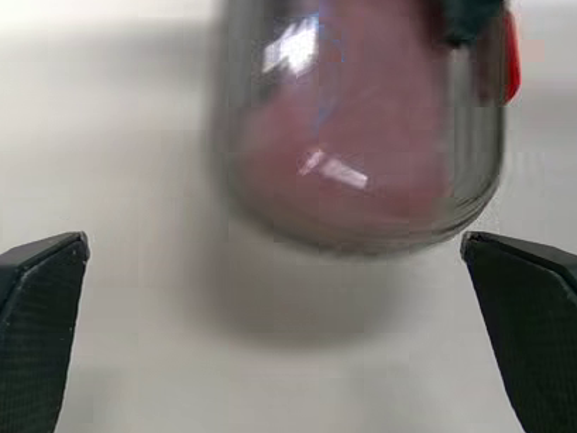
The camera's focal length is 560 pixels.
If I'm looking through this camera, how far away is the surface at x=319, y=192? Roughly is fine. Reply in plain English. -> Maybe 0.11 meters.
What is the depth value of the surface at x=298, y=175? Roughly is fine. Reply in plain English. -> Its depth is about 0.11 meters.
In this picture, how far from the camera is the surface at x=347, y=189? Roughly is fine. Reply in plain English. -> Maybe 0.11 meters.
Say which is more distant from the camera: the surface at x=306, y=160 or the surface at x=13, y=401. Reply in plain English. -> The surface at x=306, y=160 is further away.
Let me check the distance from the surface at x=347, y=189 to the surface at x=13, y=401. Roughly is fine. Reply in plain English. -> Around 0.07 meters.
